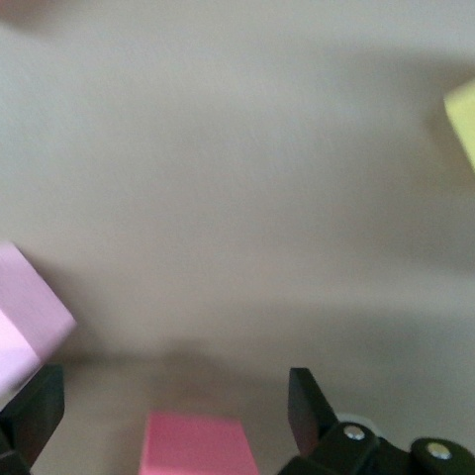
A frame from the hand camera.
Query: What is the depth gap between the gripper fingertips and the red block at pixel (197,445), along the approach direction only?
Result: roughly 4.1 cm
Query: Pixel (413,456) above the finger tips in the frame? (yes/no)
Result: no
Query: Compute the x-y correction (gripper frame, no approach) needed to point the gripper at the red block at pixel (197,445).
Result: right: 0.8 cm; down: 5.4 cm
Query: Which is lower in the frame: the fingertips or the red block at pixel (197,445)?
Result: the red block at pixel (197,445)
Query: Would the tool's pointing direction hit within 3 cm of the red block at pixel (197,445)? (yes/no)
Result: no
